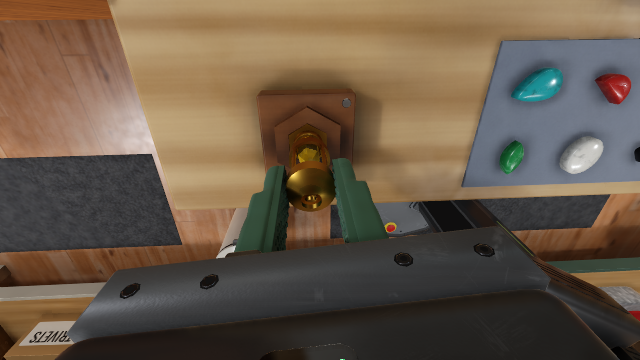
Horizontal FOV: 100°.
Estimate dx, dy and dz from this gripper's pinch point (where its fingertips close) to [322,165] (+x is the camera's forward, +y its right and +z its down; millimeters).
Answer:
(-16, 7, -6)

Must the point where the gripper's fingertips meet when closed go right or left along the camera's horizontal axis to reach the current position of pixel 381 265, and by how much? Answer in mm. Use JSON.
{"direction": "right", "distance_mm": 21}

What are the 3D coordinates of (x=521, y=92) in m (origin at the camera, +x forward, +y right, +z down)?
(0.208, 0.155, -0.067)

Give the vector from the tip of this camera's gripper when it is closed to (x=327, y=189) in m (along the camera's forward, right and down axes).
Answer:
(-0.019, 0.010, 0.007)

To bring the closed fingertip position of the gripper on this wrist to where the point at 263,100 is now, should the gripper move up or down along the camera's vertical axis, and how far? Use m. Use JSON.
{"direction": "up", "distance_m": 0.055}

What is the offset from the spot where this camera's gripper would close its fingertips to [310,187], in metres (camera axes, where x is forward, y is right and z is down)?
(-0.023, 0.001, 0.006)

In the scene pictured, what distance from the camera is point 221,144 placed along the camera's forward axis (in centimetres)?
22.9

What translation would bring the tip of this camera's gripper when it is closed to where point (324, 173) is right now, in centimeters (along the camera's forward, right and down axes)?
(-2.1, 0.8, -0.1)

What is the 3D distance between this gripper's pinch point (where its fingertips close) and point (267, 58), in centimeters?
9.9

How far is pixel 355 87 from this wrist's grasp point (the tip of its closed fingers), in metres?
0.092

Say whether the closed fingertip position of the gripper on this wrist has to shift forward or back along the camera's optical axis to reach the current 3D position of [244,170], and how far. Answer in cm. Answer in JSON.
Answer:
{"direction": "forward", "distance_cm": 7.8}

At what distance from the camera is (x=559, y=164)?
251 mm

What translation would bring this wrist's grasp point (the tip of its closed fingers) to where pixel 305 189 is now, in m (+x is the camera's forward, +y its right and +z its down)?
(-0.022, -0.002, 0.007)

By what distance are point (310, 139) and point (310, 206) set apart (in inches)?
2.33

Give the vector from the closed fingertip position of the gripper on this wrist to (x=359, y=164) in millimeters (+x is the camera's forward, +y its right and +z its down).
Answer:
(81, 41, -12)

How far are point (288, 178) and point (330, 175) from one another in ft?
0.074

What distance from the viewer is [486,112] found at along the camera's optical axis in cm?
22.4

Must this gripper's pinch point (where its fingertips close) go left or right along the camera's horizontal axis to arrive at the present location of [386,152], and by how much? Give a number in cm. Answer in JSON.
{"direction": "right", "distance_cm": 6.5}

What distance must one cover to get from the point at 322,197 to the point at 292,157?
1.38 inches

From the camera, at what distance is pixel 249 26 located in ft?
0.619
